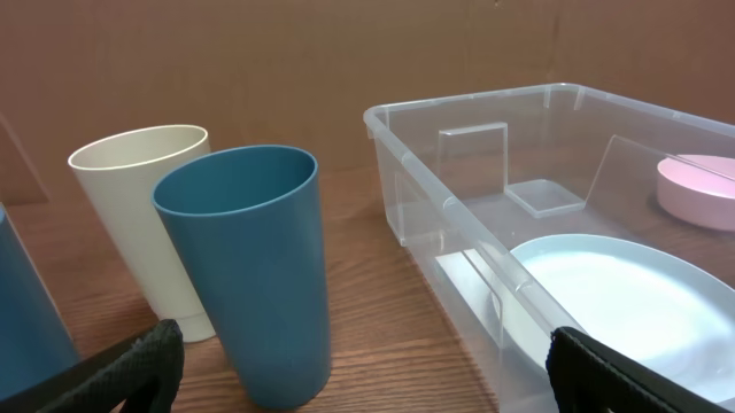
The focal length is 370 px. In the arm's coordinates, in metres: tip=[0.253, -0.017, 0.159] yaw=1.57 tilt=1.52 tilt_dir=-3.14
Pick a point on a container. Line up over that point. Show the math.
Container: pixel (519, 166)
Where the gripper would land: below the picture
Error right in the picture ≈ 0.189 m
Error up in the picture ≈ 0.388 m
Picture right, in the arm's axes = (cos(yaw), sin(yaw)) = (cos(1.57), sin(1.57)) = (0.001, 1.000)
Picture up, in the arm's axes = (-sin(yaw), cos(yaw)) = (-1.000, 0.001)
Move = error right · picture right + error up · picture up = 0.189 · (0.001, 1.000) + 0.388 · (-1.000, 0.001) = (-0.388, 0.189) m
Target = tip + move = (0.253, -0.017) + (-0.388, 0.189) = (-0.135, 0.172) m
Distance to move = √((-0.388)² + 0.189²) = 0.432 m
Lined up to begin with (within 0.02 m)? 0.432 ≥ 0.02, so no
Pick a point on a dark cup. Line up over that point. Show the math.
Dark cup: pixel (225, 239)
Where the gripper would land: below the picture
Error right in the picture ≈ -0.069 m
Error up in the picture ≈ 0.079 m
Picture right, in the arm's axes = (cos(yaw), sin(yaw)) = (cos(1.57), sin(1.57)) = (0.001, 1.000)
Picture up, in the arm's axes = (-sin(yaw), cos(yaw)) = (-1.000, 0.001)
Move = error right · picture right + error up · picture up = -0.069 · (0.001, 1.000) + 0.079 · (-1.000, 0.001) = (-0.079, -0.069) m
Target = tip + move = (0.253, -0.017) + (-0.079, -0.069) = (0.174, -0.086) m
Distance to move = √((-0.079)² + (-0.069)²) = 0.105 m
Lined up to begin with (within 0.02 m)? 0.105 ≥ 0.02, so no
